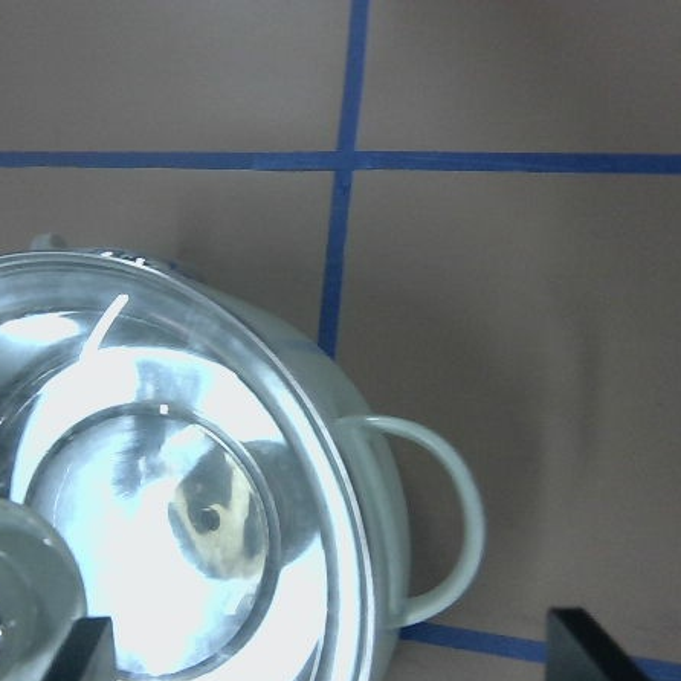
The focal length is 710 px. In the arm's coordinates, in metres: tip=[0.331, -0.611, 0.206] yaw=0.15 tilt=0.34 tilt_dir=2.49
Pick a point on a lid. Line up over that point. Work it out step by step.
Lid: pixel (83, 388)
Where the gripper would land: (365, 577)
Offset right in the image ≈ -0.135 m
Offset up in the image ≈ 0.075 m
Image right, in the arm's axes = (cos(yaw), sin(yaw)) = (cos(0.15), sin(0.15)) = (0.989, 0.149)
Image up, in the arm's axes = (-sin(yaw), cos(yaw)) = (-0.149, 0.989)
Move = offset right × image right + offset up × image up = -0.135 × (0.989, 0.149) + 0.075 × (-0.149, 0.989) = (-0.145, 0.054) m
New position = tip + move = (0.331, -0.611) + (-0.145, 0.054) = (0.186, -0.557) m
Length of the move = √((-0.145)² + 0.054²) = 0.155 m
Lined up already (within 0.02 m)? 0.155 ≥ 0.02, so no
